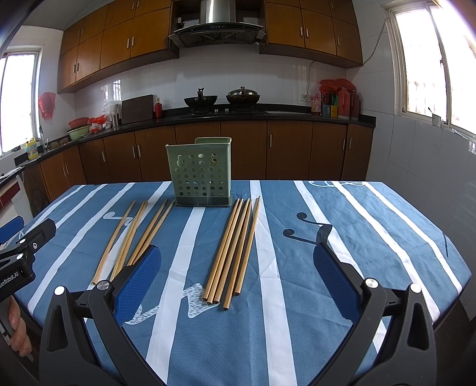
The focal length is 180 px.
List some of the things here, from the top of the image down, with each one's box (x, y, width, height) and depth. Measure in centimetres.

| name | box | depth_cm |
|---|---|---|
| red plastic bag | [320, 78, 36, 13] | 155.2 |
| black wok | [184, 88, 33, 22] | 144.5 |
| dark cutting board | [122, 94, 32, 30] | 169.2 |
| red bottle | [154, 98, 8, 20] | 170.1 |
| red plastic bag | [89, 115, 17, 10] | 163.7 |
| green plastic utensil holder | [166, 137, 66, 70] | 36.9 |
| wooden chopstick | [234, 196, 26, 99] | 22.6 |
| wooden chopstick | [202, 199, 37, 102] | 23.9 |
| wooden chopstick | [213, 199, 37, 105] | 27.5 |
| wooden chopstick | [207, 199, 36, 105] | 22.7 |
| wooden chopstick | [223, 200, 29, 110] | 20.8 |
| wooden chopstick | [110, 203, 33, 78] | 23.7 |

